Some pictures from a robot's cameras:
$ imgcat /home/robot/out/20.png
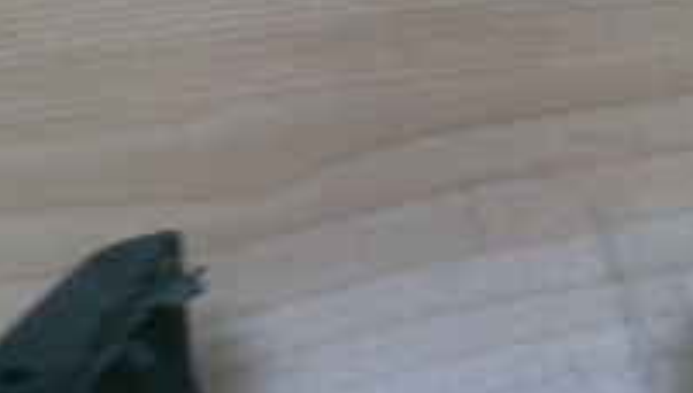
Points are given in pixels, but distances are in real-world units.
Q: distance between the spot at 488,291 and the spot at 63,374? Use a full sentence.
The distance from the spot at 488,291 to the spot at 63,374 is 2.5 inches.
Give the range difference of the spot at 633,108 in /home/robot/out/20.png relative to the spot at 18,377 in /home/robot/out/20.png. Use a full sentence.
With the spot at 18,377 in /home/robot/out/20.png set to zero depth, the spot at 633,108 in /home/robot/out/20.png sits at 2.3 inches.
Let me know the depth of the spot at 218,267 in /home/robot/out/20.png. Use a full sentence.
Looking through the camera, the spot at 218,267 in /home/robot/out/20.png is about 4.6 inches away.
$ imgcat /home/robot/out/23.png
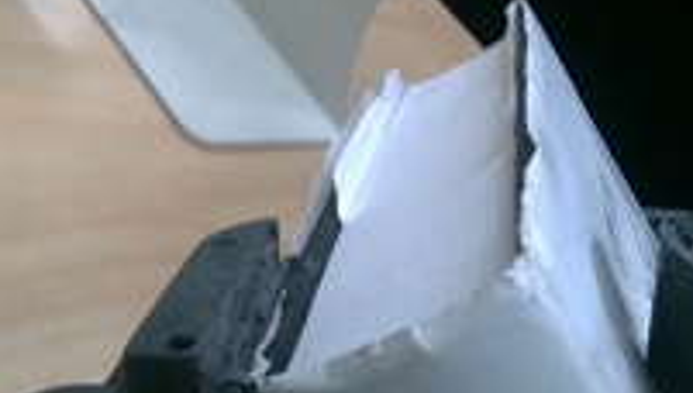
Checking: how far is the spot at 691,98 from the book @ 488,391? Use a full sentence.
In the real scene, the spot at 691,98 and the book @ 488,391 are separated by 45.1 inches, point to point.
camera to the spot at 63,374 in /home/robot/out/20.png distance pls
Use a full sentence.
The camera sees the spot at 63,374 in /home/robot/out/20.png at a depth of 2.6 inches.
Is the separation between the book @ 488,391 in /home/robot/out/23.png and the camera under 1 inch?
No.
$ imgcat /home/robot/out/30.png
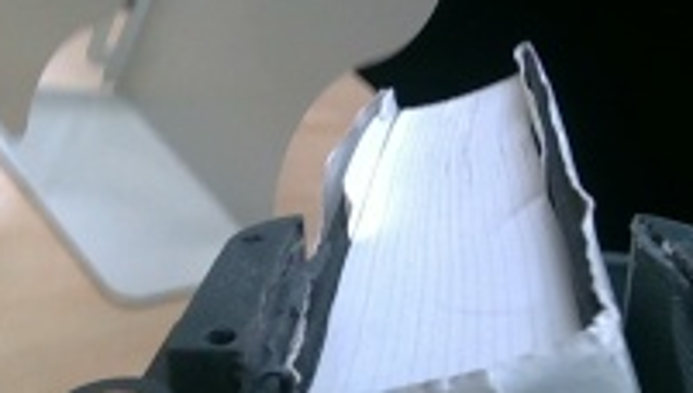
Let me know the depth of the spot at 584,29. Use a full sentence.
From the lens, the spot at 584,29 is about 45.8 inches away.
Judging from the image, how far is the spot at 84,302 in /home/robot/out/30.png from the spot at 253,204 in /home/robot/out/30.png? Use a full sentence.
The distance of the spot at 84,302 in /home/robot/out/30.png from the spot at 253,204 in /home/robot/out/30.png is about 3.8 inches.
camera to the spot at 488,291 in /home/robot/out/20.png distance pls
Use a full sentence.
The spot at 488,291 in /home/robot/out/20.png appears at a camera distance of 4.4 inches.
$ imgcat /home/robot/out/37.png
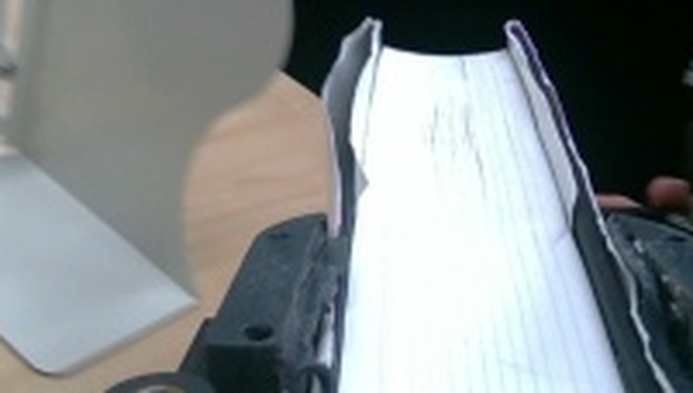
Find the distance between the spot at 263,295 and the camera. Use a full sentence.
The camera sees the spot at 263,295 at a depth of 3.3 inches.
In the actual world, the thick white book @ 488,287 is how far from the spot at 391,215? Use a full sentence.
The thick white book @ 488,287 and the spot at 391,215 sit about 1.1 inches from each other.
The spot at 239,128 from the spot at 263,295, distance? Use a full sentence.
The Euclidean distance from the spot at 239,128 to the spot at 263,295 measures 17.6 inches.
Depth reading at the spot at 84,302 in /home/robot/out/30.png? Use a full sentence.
The estimated depth of the spot at 84,302 in /home/robot/out/30.png from the camera is 10.5 inches.
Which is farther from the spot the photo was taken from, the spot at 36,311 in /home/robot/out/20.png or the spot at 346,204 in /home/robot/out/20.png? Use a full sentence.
Comparing the spot at 36,311 in /home/robot/out/20.png with the spot at 346,204 in /home/robot/out/20.png, the object at greater depth is the spot at 346,204 in /home/robot/out/20.png.
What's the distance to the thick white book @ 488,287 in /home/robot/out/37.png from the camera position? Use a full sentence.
The thick white book @ 488,287 in /home/robot/out/37.png is at a depth of 3.8 inches.
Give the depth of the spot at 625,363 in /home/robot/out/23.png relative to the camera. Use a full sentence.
The distance between the lens and the spot at 625,363 in /home/robot/out/23.png is 3.3 inches.
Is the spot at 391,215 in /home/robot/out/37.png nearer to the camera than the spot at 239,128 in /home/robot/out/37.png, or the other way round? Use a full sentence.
In the depth comparison of the spot at 239,128 in /home/robot/out/37.png and the spot at 391,215 in /home/robot/out/37.png, the closer one is the spot at 391,215 in /home/robot/out/37.png.
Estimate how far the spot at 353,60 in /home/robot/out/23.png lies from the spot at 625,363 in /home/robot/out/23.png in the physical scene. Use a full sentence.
From the spot at 625,363 in /home/robot/out/23.png to the spot at 353,60 in /home/robot/out/23.png it is 9.7 inches.
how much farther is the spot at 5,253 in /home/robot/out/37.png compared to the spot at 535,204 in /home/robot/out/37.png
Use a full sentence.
The additional distance from the camera to the spot at 5,253 in /home/robot/out/37.png, beyond the spot at 535,204 in /home/robot/out/37.png, is 8.7 inches.
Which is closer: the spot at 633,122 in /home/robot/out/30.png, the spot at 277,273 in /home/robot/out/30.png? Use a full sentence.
Out of the spot at 633,122 in /home/robot/out/30.png and the spot at 277,273 in /home/robot/out/30.png, closest to the camera is the spot at 277,273 in /home/robot/out/30.png.
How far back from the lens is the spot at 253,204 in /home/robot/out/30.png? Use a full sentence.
The distance between the camera and the spot at 253,204 in /home/robot/out/30.png comes out to 13.5 inches.
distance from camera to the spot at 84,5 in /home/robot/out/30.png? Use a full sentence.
From the lens, the spot at 84,5 in /home/robot/out/30.png is about 9.9 inches away.
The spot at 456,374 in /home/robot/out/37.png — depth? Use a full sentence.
Seen from the camera, the spot at 456,374 in /home/robot/out/37.png lies at a depth of 3.3 inches.
